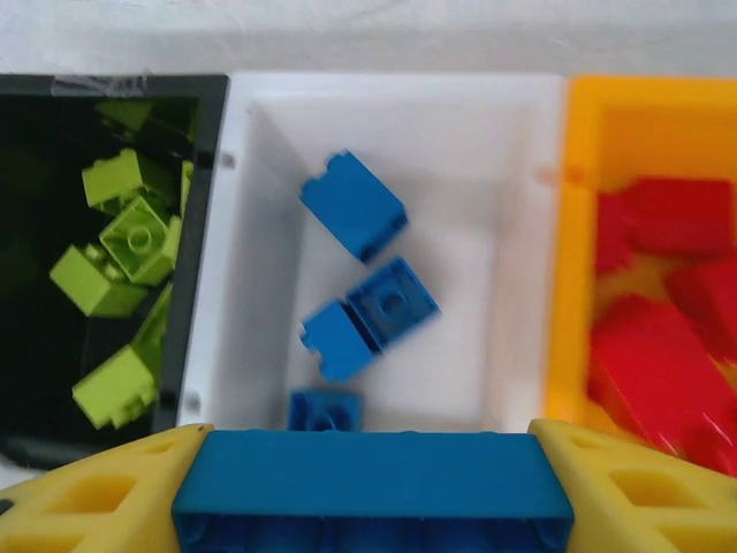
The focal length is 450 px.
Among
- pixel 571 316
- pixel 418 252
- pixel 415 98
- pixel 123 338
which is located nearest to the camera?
pixel 571 316

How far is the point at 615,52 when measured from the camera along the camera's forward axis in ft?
0.731

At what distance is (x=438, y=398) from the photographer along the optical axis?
0.218 meters

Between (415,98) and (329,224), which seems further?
(329,224)

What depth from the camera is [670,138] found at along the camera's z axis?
0.524 feet

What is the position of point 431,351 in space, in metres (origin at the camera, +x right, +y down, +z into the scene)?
(0.033, 0.036, 0.221)

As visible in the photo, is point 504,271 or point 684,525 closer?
point 684,525

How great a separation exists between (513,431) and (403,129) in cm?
12.0

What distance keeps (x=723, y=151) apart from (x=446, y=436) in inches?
6.47

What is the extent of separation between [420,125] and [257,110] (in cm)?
6.3

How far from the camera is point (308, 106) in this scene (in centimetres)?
17.3

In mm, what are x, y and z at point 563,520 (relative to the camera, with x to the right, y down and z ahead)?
(30, 36, 67)

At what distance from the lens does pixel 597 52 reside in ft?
0.737

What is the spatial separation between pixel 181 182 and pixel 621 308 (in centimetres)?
22.4

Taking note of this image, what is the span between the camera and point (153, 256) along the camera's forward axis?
0.755 ft

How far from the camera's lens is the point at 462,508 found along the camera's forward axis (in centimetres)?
6.4

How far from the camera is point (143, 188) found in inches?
9.18

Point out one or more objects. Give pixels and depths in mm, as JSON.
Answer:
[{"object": "white bin", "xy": [484, 161], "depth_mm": 200}, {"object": "orange-yellow bin", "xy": [574, 254], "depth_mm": 141}, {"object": "black bin", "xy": [197, 229], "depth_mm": 166}, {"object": "long blue brick", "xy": [370, 475], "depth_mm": 69}]
